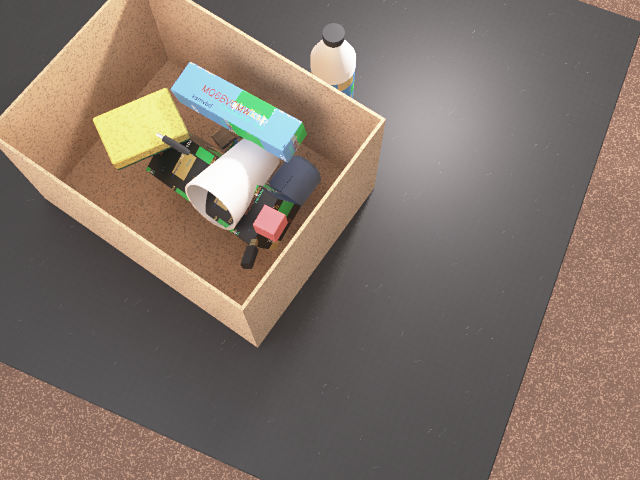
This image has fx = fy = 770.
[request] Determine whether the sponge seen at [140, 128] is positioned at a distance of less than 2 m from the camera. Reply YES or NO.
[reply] YES.
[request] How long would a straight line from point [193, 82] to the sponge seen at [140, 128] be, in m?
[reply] Approximately 0.094 m.
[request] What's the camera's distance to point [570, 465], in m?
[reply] Approximately 1.855 m.
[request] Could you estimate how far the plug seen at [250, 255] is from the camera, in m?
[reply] Approximately 0.986 m.
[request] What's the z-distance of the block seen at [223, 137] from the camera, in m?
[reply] Approximately 1.133 m.
